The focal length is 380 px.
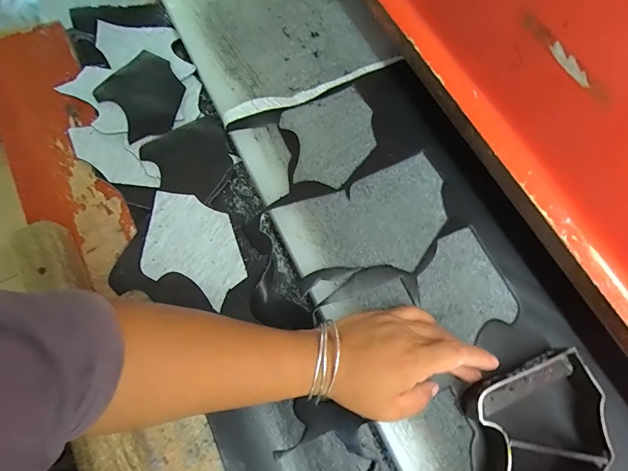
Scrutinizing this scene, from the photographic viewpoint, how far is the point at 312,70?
18.33 inches

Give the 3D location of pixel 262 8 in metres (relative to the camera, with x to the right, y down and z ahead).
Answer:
(-0.067, -0.296, 0.493)

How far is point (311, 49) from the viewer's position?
1.559 feet

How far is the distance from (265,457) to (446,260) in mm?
258

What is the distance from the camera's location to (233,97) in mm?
451

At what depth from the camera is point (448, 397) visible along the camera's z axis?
348mm

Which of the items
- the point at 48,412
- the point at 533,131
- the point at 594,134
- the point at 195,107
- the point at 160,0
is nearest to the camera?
the point at 48,412

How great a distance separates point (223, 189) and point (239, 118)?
0.084 meters

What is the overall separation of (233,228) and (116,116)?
0.628 ft

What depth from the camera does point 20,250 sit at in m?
0.341

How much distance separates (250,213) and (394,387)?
245 millimetres

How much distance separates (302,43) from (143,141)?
0.755 feet

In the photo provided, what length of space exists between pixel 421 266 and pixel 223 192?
0.239 metres

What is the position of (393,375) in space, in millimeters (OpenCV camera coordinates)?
(63, 111, 300)

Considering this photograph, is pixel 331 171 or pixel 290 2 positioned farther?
pixel 290 2

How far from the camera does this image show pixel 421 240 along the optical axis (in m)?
0.400

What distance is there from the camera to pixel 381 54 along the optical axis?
47.0 centimetres

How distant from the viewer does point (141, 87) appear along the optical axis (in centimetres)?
46.9

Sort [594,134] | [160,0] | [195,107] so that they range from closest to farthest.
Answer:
[594,134] < [195,107] < [160,0]

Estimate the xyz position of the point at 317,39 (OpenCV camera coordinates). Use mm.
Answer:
(4, -250, 483)

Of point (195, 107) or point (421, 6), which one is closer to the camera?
point (421, 6)

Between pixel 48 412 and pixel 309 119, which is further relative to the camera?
pixel 309 119

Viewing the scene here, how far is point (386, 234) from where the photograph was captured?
1.320ft
